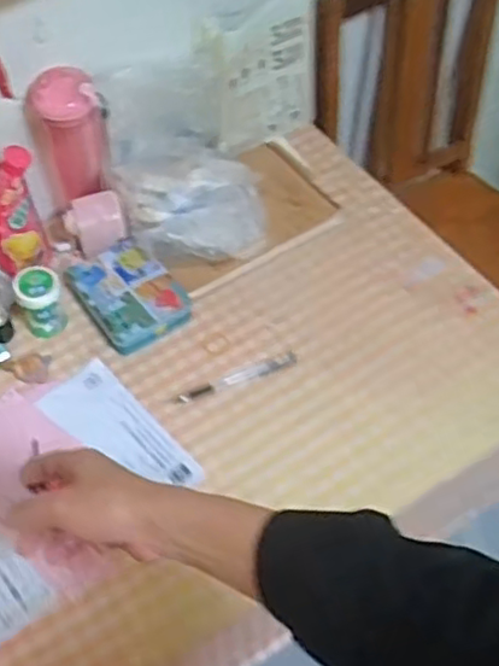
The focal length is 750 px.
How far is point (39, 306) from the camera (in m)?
0.92
